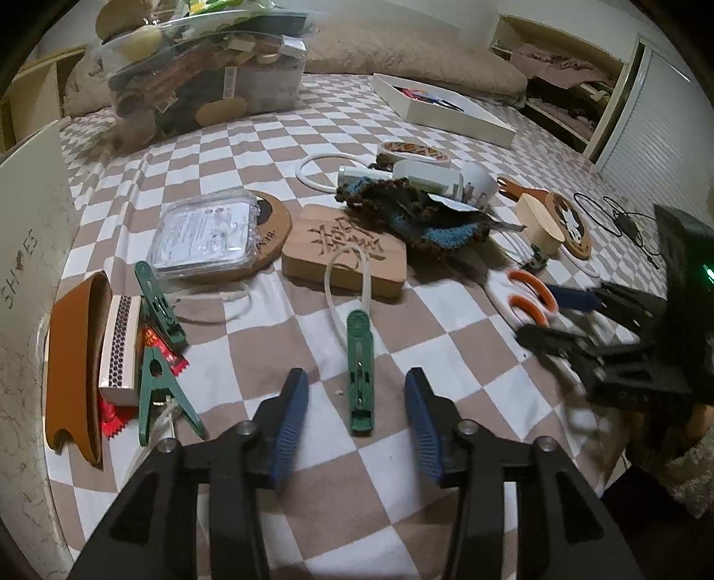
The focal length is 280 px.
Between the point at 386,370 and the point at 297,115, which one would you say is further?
the point at 297,115

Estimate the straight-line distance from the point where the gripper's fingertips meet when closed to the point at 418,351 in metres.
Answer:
0.039

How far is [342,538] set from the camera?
0.082m

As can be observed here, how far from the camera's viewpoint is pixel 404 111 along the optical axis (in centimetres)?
41.7

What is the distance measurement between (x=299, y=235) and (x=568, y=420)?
0.211 meters

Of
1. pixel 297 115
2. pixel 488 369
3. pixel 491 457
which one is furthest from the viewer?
pixel 297 115

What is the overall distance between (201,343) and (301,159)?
218mm

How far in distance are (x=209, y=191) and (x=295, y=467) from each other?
0.756ft

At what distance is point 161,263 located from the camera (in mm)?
134

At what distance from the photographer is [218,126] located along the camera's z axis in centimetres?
31.7

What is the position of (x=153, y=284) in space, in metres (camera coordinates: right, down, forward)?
(-0.110, -0.012, 0.121)

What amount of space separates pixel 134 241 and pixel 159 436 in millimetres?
155

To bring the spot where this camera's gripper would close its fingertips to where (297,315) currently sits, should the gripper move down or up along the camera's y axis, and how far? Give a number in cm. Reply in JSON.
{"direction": "up", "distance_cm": 3.0}

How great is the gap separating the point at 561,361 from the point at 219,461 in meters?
0.209

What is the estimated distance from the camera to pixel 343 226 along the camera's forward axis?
0.177 m

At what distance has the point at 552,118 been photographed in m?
0.842

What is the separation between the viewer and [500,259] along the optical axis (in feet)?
0.693

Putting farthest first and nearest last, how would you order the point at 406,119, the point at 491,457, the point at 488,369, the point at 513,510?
the point at 406,119 → the point at 488,369 → the point at 513,510 → the point at 491,457

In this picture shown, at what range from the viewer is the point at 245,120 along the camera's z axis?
332 millimetres

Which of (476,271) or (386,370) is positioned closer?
(386,370)

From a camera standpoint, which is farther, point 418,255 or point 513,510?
point 418,255

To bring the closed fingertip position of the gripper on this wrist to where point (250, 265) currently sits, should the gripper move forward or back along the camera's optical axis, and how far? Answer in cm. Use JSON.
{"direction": "forward", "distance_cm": 1.9}

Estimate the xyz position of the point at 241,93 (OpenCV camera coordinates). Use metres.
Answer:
(-0.182, -0.345, 0.315)

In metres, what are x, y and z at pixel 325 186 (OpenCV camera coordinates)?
(-0.025, -0.106, 0.224)

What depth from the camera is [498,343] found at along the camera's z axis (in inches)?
6.18

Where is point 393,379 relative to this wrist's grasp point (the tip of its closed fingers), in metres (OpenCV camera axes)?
(0.020, 0.001, 0.002)
